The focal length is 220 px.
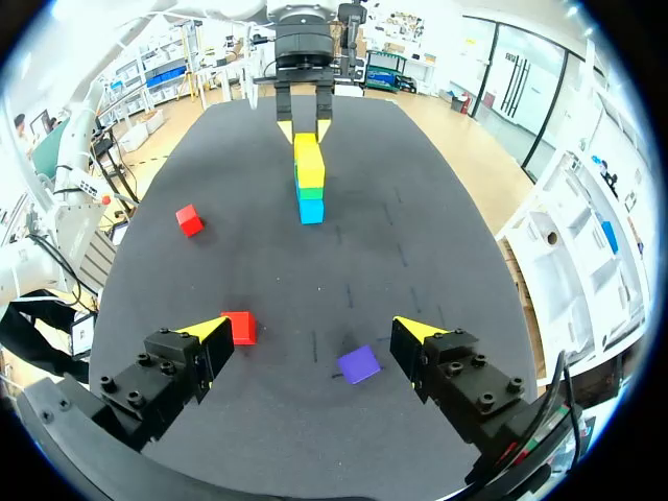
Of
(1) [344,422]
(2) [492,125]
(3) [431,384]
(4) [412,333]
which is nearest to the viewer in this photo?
(3) [431,384]

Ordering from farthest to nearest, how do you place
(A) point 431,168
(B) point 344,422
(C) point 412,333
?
1. (A) point 431,168
2. (B) point 344,422
3. (C) point 412,333

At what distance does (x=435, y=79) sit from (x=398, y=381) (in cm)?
530.8

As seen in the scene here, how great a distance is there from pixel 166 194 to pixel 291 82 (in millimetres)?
305

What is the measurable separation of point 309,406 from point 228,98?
3.257m

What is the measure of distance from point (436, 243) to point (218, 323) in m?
0.308

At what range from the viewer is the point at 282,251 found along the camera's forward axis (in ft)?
0.936

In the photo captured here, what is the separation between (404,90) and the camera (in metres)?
3.327

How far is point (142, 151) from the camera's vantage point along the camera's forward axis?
1884 millimetres

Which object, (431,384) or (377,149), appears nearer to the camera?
(431,384)

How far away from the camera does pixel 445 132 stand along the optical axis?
233.0 centimetres

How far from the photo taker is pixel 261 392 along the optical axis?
0.184 m

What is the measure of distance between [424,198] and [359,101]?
491 millimetres

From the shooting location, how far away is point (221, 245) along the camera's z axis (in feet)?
0.936

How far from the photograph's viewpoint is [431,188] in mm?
379

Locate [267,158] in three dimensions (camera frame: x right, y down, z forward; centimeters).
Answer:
(-10.4, -17.0, 40.7)

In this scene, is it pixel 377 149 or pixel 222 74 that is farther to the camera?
pixel 222 74

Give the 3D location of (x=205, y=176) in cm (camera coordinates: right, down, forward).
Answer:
(-22.3, -12.9, 37.2)

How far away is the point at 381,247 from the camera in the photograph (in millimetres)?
294

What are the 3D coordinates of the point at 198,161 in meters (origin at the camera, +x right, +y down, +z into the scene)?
(-0.264, -0.180, 0.405)

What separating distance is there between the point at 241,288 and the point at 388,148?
1.373 ft

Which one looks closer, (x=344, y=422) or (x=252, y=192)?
(x=344, y=422)

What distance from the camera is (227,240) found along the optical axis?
0.291 meters
